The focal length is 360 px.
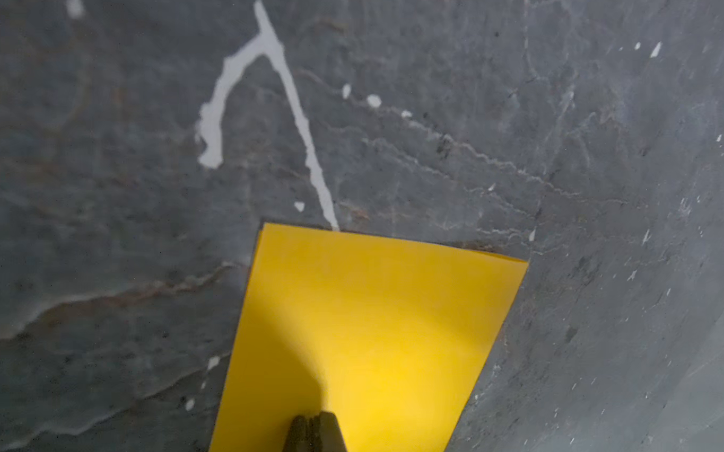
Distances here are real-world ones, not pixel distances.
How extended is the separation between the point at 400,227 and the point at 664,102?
0.148 metres

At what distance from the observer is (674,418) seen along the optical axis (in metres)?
0.620

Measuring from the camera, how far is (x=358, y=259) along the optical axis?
8.5 cm

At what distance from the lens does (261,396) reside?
80 millimetres

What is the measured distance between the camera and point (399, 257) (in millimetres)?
94

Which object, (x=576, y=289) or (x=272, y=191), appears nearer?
(x=272, y=191)

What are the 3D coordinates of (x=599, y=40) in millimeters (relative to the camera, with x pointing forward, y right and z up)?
(120, 71, 52)

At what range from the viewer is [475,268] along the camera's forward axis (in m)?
0.119

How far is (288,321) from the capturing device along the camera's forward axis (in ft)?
0.254

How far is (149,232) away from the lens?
54 millimetres

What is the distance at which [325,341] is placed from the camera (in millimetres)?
87

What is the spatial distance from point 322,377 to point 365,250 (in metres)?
0.033

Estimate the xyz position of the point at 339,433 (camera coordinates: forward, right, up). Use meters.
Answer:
(0.083, -0.006, -0.046)

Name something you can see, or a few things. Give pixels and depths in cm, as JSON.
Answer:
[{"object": "paper", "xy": [384, 320], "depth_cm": 9.8}]

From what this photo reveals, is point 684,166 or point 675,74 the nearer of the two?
point 675,74

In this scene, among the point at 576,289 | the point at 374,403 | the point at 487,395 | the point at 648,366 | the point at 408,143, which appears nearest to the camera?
the point at 408,143

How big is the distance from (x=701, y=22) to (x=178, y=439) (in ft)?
0.751
